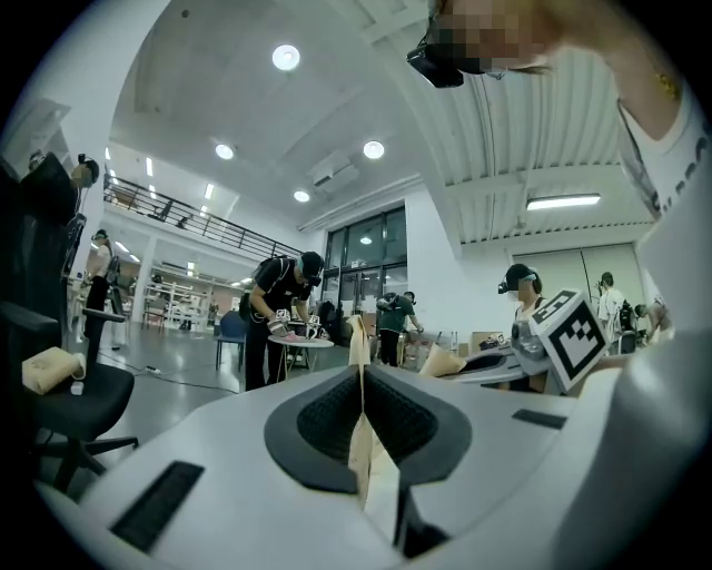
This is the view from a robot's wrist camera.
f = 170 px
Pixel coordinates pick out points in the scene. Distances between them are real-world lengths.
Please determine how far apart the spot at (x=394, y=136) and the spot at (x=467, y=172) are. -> about 3.04 meters
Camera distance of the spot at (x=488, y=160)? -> about 1.32 meters
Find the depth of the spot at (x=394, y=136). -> about 3.43 meters
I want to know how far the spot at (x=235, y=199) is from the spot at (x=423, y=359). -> about 7.94 meters
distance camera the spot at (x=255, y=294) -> about 1.19 meters
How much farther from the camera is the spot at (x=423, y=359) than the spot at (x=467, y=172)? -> about 1.36 meters
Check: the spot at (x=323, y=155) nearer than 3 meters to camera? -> no
